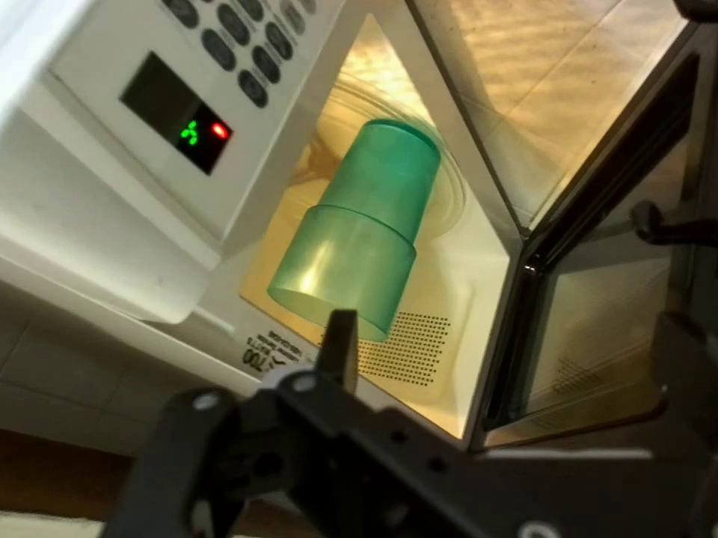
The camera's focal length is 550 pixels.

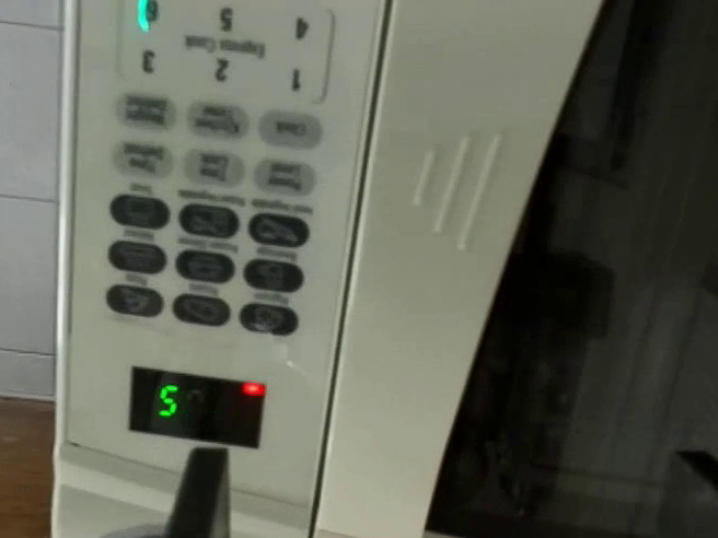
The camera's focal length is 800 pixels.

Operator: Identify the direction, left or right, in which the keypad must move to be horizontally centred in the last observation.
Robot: Right
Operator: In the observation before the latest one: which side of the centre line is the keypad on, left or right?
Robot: Left
